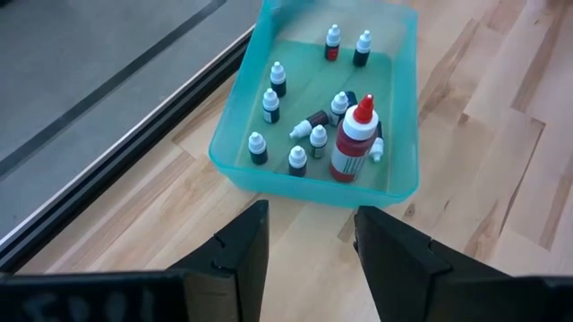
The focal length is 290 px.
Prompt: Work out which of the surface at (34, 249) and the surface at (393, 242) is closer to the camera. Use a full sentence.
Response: Comparing the surface at (34, 249) with the surface at (393, 242), the nearer to the camera is the surface at (393, 242).

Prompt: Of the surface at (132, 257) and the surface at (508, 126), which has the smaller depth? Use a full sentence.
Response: Comparing how far the surface at (132, 257) and the surface at (508, 126) are from the camera, the nearer is the surface at (132, 257).

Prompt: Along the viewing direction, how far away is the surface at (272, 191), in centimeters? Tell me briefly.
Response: The depth of the surface at (272, 191) is 29.9 centimeters.

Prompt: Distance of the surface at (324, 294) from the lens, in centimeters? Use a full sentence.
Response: The surface at (324, 294) has a depth from the camera of 26.6 centimeters.

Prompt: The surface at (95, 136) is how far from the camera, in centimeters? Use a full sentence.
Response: The picture puts the surface at (95, 136) at a depth of 136.6 centimeters.

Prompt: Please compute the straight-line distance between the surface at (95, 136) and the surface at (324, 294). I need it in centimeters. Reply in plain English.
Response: Straight-line distance, the surface at (95, 136) to the surface at (324, 294): 147.6 centimeters.

